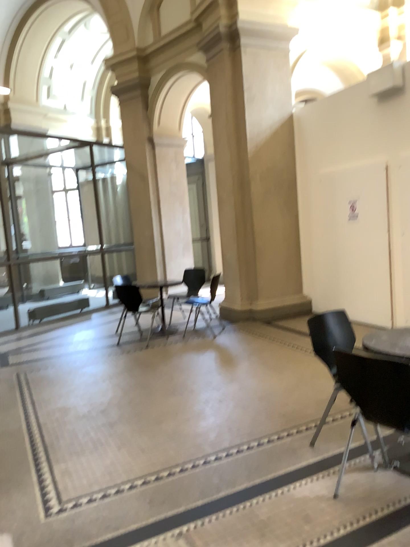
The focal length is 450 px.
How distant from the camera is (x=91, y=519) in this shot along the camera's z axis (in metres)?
2.37

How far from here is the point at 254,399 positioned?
3.76m

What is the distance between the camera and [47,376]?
480cm

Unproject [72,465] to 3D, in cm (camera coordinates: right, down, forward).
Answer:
(-85, 124, 291)

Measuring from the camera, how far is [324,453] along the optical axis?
2799 millimetres

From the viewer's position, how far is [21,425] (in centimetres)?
361

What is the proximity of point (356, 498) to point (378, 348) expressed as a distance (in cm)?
79

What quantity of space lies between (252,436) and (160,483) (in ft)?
2.49

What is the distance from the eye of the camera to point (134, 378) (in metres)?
4.55

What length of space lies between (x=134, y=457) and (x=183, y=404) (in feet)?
2.89

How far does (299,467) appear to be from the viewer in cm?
266

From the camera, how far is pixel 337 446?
2.86 metres

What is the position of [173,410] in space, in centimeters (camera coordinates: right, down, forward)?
(-27, 112, 368)

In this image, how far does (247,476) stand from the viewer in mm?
2641

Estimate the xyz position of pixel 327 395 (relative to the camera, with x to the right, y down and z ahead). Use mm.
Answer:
(1004, 1024, 3764)
